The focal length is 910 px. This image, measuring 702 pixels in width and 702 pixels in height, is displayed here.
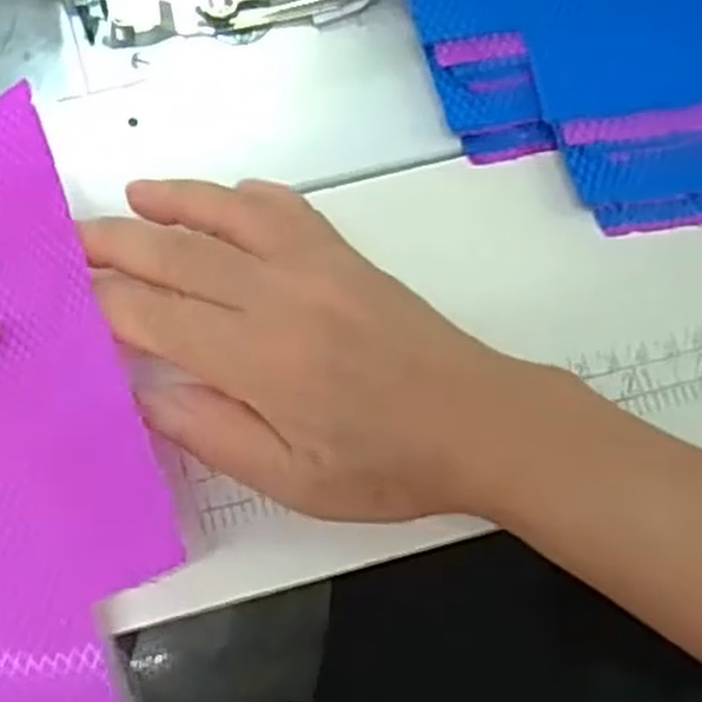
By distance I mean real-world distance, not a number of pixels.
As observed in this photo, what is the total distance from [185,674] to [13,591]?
699mm

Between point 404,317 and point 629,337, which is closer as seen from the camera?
point 404,317

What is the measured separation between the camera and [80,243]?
0.257m

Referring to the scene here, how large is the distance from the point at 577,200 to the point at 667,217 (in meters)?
0.031

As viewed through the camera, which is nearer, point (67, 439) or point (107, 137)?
point (67, 439)

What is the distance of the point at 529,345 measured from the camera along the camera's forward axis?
308mm

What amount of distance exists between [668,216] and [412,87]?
96 millimetres

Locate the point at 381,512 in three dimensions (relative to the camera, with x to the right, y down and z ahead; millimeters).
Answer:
(7, 43, 251)

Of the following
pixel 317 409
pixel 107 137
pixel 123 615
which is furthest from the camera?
pixel 107 137

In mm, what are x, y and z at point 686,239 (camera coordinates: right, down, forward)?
(110, -38, 325)

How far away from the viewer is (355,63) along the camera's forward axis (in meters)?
0.327

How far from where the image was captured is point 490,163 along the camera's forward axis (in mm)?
323

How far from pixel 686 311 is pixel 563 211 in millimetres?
51

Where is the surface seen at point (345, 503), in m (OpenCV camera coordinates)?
(-0.002, 0.040, 0.247)

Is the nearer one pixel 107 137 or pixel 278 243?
pixel 278 243

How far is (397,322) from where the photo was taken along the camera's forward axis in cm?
25.7

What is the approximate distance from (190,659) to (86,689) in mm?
696

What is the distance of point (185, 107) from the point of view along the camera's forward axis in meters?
0.312

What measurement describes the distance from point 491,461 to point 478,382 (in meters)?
0.021

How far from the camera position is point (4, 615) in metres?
0.245

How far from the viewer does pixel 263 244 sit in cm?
25.7

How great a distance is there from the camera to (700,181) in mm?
325

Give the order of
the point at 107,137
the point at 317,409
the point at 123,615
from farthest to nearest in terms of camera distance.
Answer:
the point at 107,137
the point at 123,615
the point at 317,409
